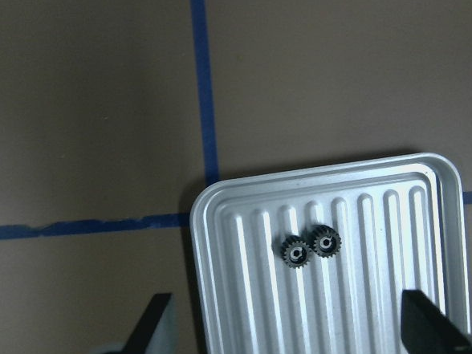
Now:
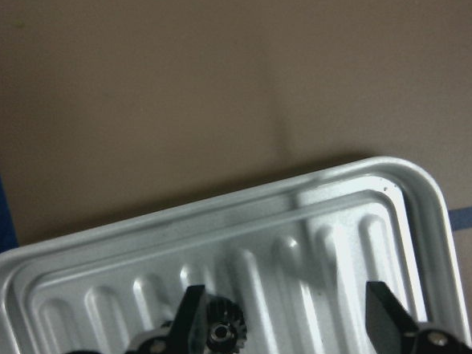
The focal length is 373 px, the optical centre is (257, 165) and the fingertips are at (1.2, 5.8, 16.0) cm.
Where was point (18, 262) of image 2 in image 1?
[221, 189]
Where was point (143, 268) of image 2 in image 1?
[284, 202]
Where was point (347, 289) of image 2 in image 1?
[397, 228]
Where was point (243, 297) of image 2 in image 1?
[338, 226]
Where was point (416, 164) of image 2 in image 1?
[448, 160]
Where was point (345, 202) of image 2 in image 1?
[403, 177]
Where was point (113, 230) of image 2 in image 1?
[271, 178]
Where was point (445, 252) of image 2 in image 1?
[458, 214]
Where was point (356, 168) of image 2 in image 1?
[413, 158]
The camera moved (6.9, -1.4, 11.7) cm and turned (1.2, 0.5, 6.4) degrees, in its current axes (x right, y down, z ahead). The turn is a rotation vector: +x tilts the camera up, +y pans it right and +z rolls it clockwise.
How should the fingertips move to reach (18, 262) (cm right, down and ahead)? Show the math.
Same point in image 1: (221, 189)
Lens distortion: small
Without the rotation = (221, 189) rotated by (-1.2, -0.5, -6.4) degrees = (221, 201)
Shift in x = 221 - 18 = 203 px
Pixels from centre = 221 - 257 = -36 px
Depth = (focal length · move right - pixels from centre · move ahead) / shift = (373 · 6.9 - (-36) · 11.7) / 203 = (2573.7 - (-421.2)) / 203 = 2994.9 / 203 = 14.8 cm
Right of the camera = (x - centre x) · depth / focal length = (18 - 257) · 14.8 / 373 = -9.5 cm
Down from the camera = (y - centre y) · depth / focal length = (262 - 165) · 14.8 / 373 = 3.8 cm
Offset = (right, down, depth) - fingertips = (-9.5, 3.8, 14.8) - (1.2, 5.8, 16.0) = (-10.7, -2.0, -1.2) cm
Between the fingers? no
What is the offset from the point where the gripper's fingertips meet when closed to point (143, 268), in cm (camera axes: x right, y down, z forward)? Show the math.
Same point in image 1: (284, 202)
Lens distortion: small
Without the rotation = (284, 202) rotated by (-1.2, -0.5, -6.4) degrees = (285, 207)
Shift in x = 285 - 143 = 142 px
Pixels from centre = 285 - 257 = 28 px
Depth = (focal length · move right - pixels from centre · move ahead) / shift = (373 · 6.9 - 28 · 11.7) / 142 = (2573.7 - 327.6) / 142 = 2246.1 / 142 = 15.8 cm
Right of the camera = (x - centre x) · depth / focal length = (143 - 257) · 15.8 / 373 = -4.8 cm
Down from the camera = (y - centre y) · depth / focal length = (268 - 165) · 15.8 / 373 = 4.4 cm
Offset = (right, down, depth) - fingertips = (-4.8, 4.4, 15.8) - (1.2, 5.8, 16.0) = (-6.0, -1.4, -0.2) cm
Between the fingers? no
